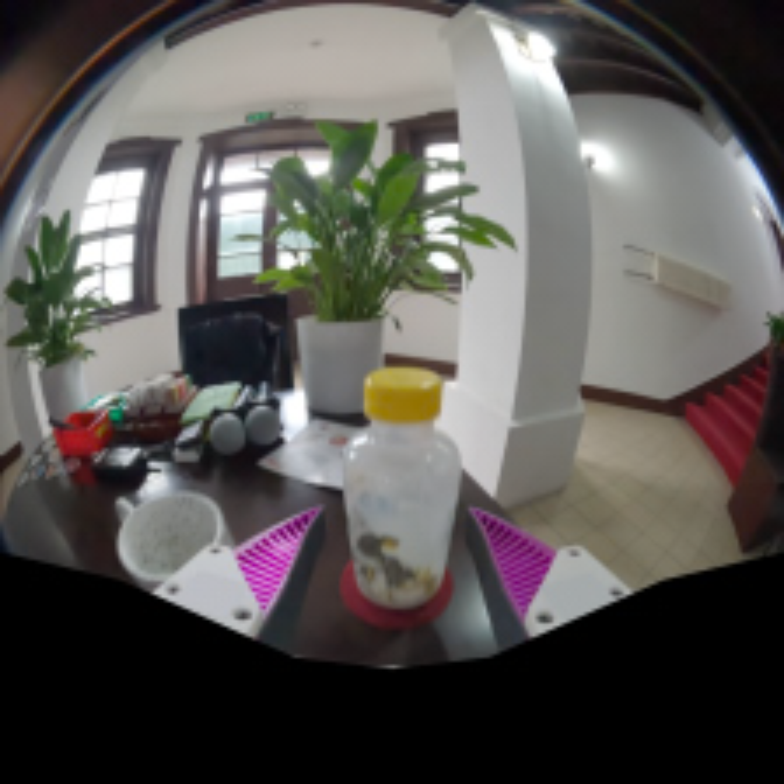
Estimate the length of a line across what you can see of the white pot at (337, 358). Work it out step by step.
Physical size: about 14.8 cm
Edge pixels: (339, 323), (339, 411)
Size in pixels = 411 - 323 = 88 px
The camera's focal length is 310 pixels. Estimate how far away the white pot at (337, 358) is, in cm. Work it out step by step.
Depth = focal length * physical size / size in pixels = 310 * 14.8 / 88 = 52.1 cm
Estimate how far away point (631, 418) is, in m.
2.097
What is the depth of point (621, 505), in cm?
112.2
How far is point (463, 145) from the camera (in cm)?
105.6
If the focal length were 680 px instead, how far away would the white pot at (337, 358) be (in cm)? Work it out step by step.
Depth = focal length * physical size / size in pixels = 680 * 14.8 / 88 = 114.4 cm
